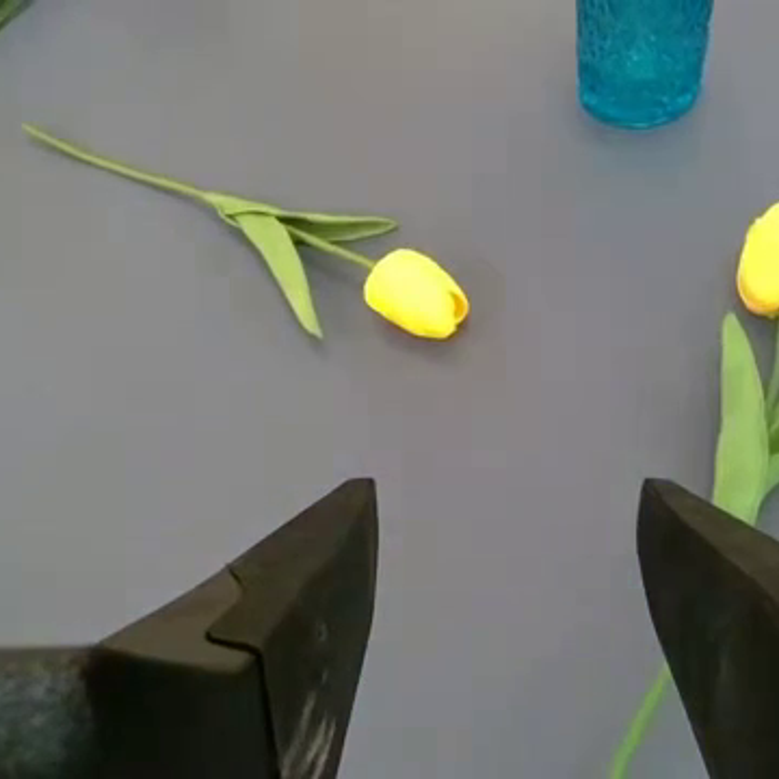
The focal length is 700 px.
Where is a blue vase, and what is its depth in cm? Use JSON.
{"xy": [641, 35], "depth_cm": 32.1}
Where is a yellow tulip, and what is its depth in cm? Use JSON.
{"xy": [416, 295], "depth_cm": 30.5}
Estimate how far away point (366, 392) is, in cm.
31.5
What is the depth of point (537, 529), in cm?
27.3
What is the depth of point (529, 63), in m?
0.40
